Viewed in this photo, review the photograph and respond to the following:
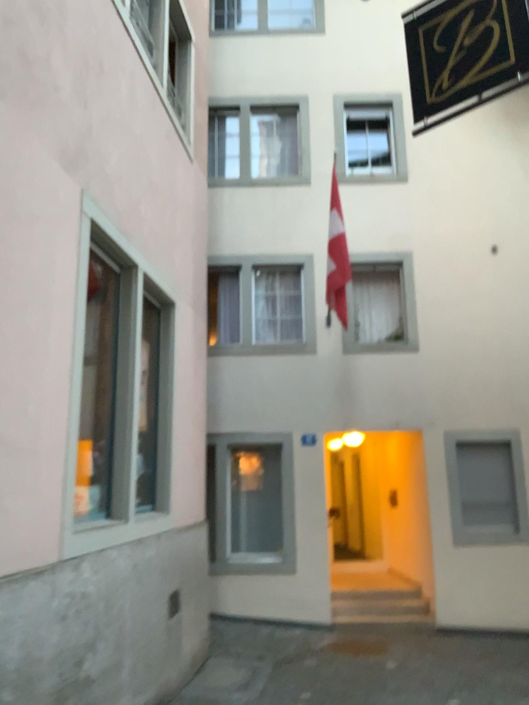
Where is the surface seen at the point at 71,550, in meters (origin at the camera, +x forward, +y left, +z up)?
(3.53, 1.13, -1.22)

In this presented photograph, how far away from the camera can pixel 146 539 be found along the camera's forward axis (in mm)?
4777

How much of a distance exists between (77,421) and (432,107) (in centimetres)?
329

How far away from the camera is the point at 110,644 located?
13.0 feet

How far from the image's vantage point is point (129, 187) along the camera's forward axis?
4922 mm

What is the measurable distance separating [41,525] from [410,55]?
2946 millimetres

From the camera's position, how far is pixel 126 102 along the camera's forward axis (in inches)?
196

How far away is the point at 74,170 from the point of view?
3.81m

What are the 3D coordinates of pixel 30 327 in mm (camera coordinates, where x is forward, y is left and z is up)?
(3164, 1237, 91)

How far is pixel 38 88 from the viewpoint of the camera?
10.9 feet

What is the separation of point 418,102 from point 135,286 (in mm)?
2999

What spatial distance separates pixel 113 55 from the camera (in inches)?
184

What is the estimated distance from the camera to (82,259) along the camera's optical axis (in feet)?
12.5

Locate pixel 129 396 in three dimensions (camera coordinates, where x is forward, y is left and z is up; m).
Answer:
(4.71, 1.06, -0.41)

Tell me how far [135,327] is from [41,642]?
7.93ft

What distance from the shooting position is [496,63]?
226cm
